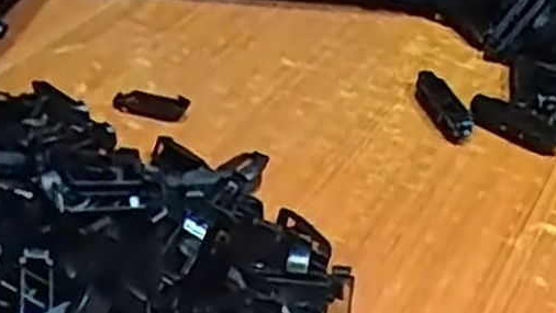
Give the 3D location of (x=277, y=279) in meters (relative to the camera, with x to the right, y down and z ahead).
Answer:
(0.000, 0.069, 0.487)

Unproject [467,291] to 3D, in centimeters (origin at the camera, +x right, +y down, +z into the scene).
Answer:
(11.4, 8.2, 51.4)

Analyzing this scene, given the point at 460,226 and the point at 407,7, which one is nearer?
the point at 460,226

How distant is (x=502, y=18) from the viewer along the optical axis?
2.406 ft

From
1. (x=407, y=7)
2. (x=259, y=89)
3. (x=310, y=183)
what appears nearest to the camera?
(x=310, y=183)

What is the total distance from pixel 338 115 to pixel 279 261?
0.185 m

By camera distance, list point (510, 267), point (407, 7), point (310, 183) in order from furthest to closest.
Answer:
point (407, 7) > point (310, 183) > point (510, 267)

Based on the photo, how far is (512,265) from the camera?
526mm

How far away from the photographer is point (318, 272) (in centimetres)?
50.7

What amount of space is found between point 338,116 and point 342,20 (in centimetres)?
14.4

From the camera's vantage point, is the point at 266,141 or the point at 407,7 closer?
the point at 266,141

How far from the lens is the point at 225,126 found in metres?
0.649

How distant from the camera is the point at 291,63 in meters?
0.718

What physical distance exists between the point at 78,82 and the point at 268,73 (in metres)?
0.143

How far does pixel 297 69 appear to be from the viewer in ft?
2.333

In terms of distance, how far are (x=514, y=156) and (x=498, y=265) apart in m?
0.117

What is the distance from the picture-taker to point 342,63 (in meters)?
0.717

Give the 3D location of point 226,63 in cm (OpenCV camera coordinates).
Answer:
(-4.0, -7.5, 72.3)

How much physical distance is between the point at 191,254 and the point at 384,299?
115mm

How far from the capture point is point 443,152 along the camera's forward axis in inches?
24.35

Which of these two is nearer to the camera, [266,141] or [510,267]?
[510,267]

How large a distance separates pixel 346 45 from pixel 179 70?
5.44 inches

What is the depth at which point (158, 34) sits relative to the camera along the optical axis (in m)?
0.753
